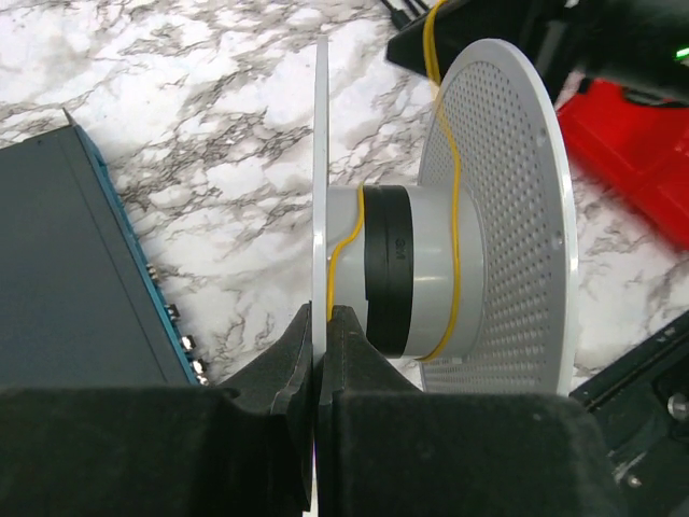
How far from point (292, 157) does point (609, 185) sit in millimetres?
387

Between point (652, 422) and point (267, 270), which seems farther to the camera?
point (652, 422)

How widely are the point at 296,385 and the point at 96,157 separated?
1.310 feet

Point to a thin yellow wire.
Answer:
(457, 215)

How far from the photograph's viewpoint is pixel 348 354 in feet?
0.32

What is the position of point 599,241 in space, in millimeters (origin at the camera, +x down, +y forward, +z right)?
(-26, 491, 296)

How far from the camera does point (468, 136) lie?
0.556ft

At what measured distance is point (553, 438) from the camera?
0.03m

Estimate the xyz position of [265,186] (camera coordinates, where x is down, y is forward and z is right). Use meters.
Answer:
(-0.079, 0.436, -0.085)

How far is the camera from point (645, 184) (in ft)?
1.54

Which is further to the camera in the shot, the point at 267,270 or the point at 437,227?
the point at 267,270

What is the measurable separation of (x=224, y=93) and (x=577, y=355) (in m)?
0.48

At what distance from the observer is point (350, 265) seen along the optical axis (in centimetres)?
16.0

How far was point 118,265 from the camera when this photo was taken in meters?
0.35

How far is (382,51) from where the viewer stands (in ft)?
1.64

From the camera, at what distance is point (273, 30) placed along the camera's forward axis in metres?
0.48

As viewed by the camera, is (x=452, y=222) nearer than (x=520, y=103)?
No

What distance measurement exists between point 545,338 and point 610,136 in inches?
19.05
